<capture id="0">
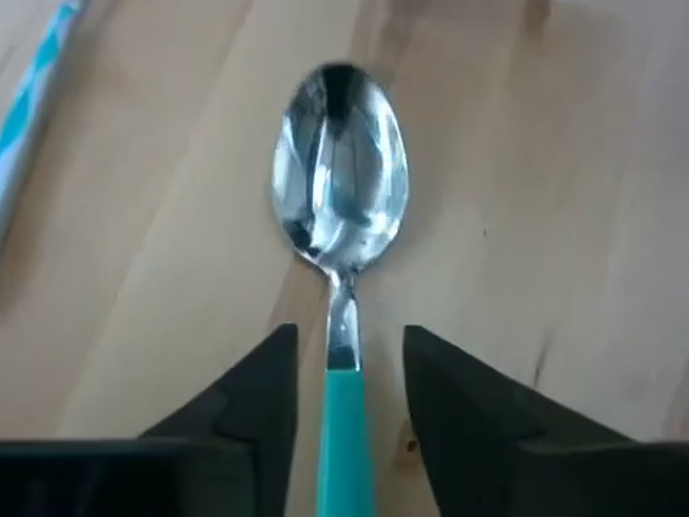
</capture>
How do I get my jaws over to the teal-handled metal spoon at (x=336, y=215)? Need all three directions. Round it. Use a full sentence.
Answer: In the end effector's own frame, reaching the teal-handled metal spoon at (x=336, y=215) takes a move of 0 inches to the left, 1 inch up and 1 inch forward.
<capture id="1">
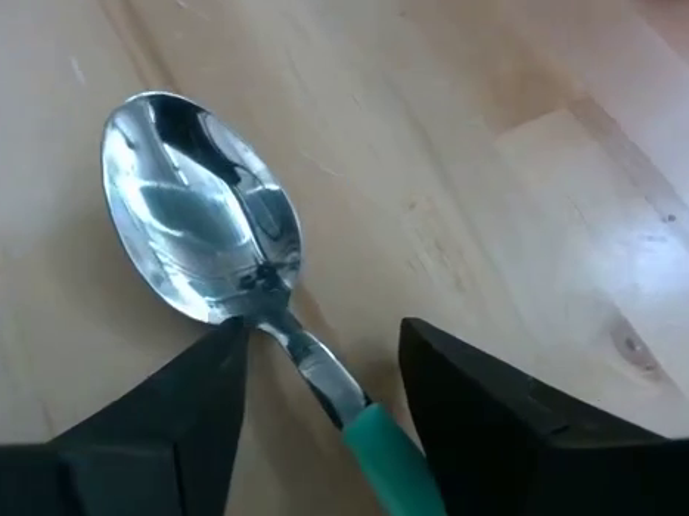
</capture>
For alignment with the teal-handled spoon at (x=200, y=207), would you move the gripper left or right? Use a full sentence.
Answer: To grasp the teal-handled spoon at (x=200, y=207), the jaws have to slide left.
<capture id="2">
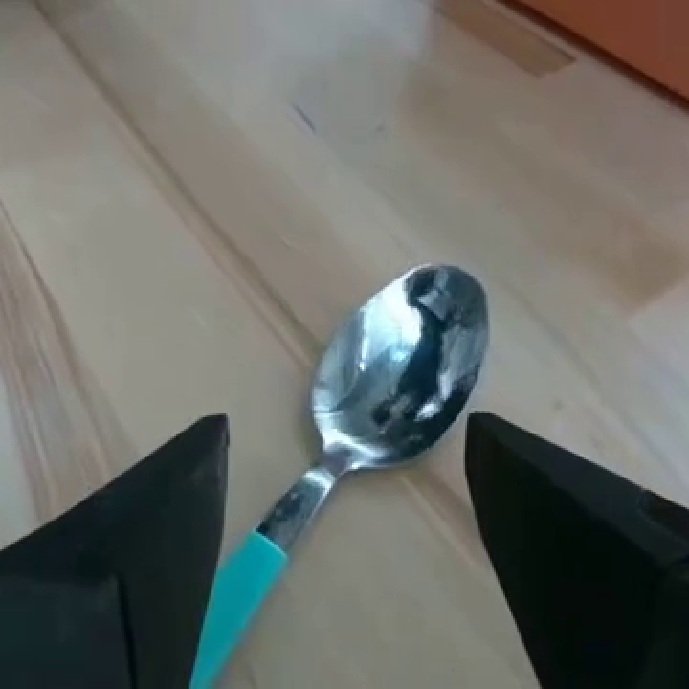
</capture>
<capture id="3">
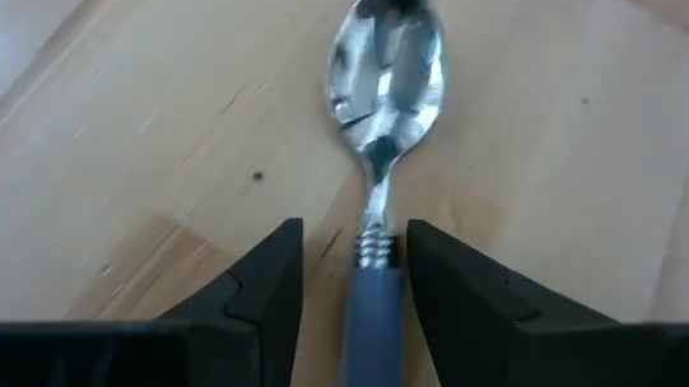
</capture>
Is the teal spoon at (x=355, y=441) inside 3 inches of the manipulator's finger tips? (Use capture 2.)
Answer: Yes.
